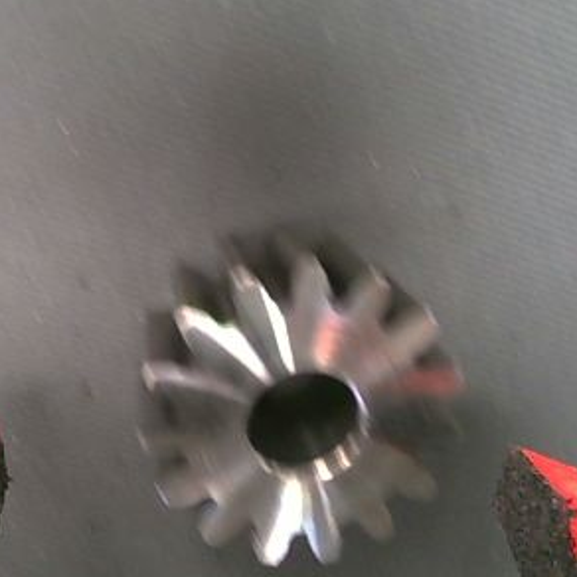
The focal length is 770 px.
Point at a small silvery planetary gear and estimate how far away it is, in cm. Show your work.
Pixel: (251, 465)
Edges: (253, 542), (334, 292)
Size in pixels = sqrt((334 - 253)^2 + (542 - 292)^2) = 263 px
Real size: about 4.1 cm
Depth = focal length * real size / size in pixels = 770 * 4.1 / 263 = 12.0 cm
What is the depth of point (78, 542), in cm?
12.6
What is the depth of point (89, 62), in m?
0.105
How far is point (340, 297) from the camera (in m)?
0.115
